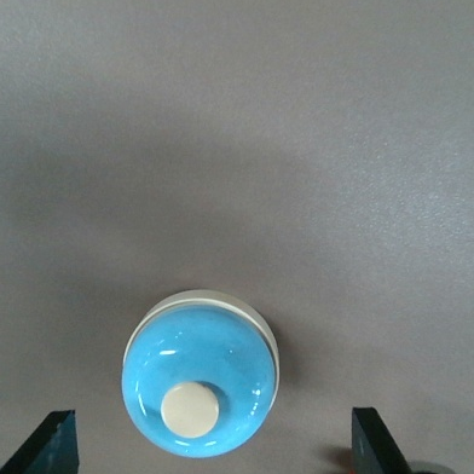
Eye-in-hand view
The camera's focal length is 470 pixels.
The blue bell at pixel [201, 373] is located 0.7 in from the end effector's fingertips.
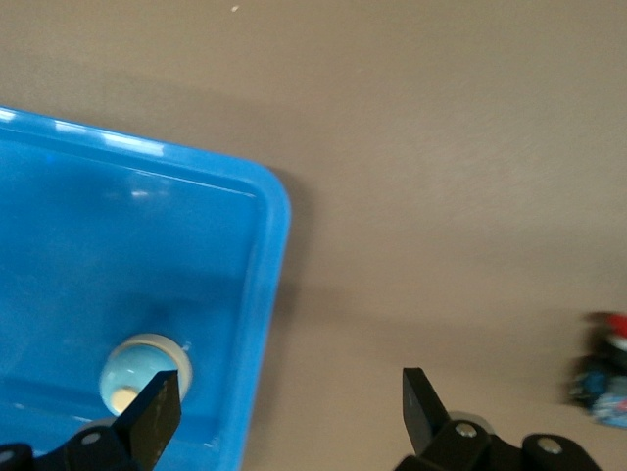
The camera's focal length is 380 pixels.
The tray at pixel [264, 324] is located 4.2 in from the end effector's fingertips.
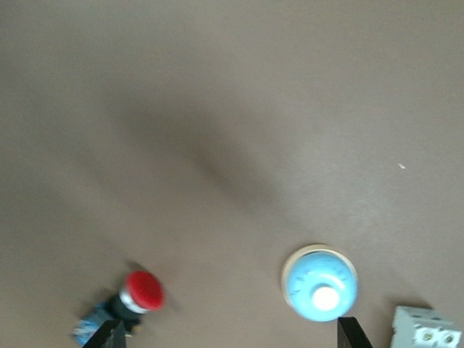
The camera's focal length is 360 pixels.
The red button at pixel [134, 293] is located 6.3 in from the end effector's fingertips.
